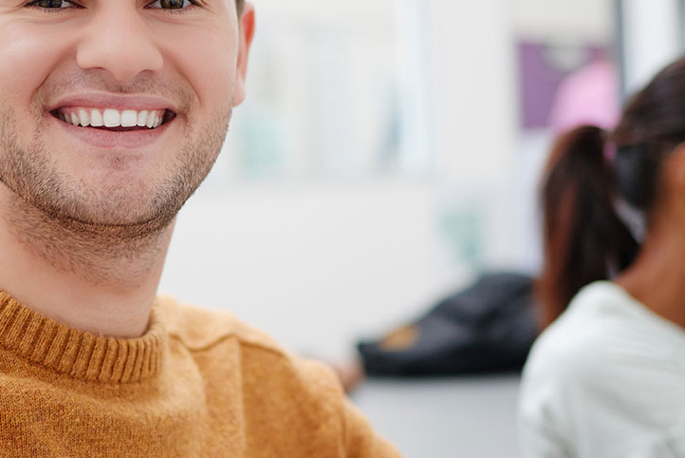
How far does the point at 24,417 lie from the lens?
96cm

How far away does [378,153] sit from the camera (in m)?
5.34

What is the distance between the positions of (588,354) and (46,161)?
2.73ft

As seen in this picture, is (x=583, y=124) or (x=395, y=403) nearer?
(x=583, y=124)

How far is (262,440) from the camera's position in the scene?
1.18 meters

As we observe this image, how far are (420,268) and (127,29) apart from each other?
4.12 meters

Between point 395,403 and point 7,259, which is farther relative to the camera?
point 395,403

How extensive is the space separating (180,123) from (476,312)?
219cm

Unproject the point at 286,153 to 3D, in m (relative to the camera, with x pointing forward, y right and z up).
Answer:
(5.36, -0.22, 0.29)

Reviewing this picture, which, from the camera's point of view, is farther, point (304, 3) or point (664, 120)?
point (304, 3)

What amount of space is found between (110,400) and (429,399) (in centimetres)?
188

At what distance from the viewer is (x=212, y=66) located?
1.07m

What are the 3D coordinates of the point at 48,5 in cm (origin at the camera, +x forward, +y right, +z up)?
(101, -22, 17)

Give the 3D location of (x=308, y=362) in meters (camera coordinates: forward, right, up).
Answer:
(1.28, -0.03, -0.12)

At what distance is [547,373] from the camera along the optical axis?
1.68 meters

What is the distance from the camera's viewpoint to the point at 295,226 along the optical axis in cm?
461

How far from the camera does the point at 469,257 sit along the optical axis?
414 cm

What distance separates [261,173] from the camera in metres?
4.78

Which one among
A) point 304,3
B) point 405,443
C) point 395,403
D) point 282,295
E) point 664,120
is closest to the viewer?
point 664,120

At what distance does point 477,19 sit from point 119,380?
4.44 meters

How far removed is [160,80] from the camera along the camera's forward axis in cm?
104

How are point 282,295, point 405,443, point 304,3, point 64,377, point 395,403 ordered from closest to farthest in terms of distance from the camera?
1. point 64,377
2. point 405,443
3. point 395,403
4. point 282,295
5. point 304,3

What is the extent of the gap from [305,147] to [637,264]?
3834 mm
